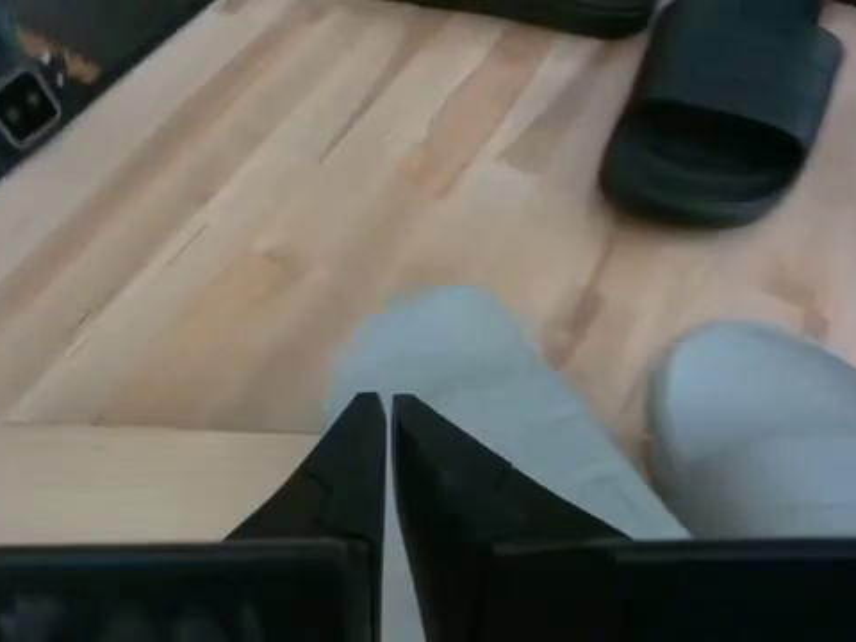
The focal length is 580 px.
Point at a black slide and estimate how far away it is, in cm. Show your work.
Location: (723, 116)
Endpoints: (639, 71), (813, 140)
Size in the image = sqrt((813 - 639)**2 + (140 - 71)**2) = 187 px
True size ~ 10.1 cm
Distance from the camera = focal length * true size / size in the image = 580 * 10.1 / 187 = 31.3 cm
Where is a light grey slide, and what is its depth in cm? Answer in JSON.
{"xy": [785, 439], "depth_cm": 19.4}
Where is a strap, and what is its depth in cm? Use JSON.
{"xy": [742, 63], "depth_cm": 33.3}
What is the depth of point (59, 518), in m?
0.236
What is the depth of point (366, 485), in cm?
7.0
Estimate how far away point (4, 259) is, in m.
0.367
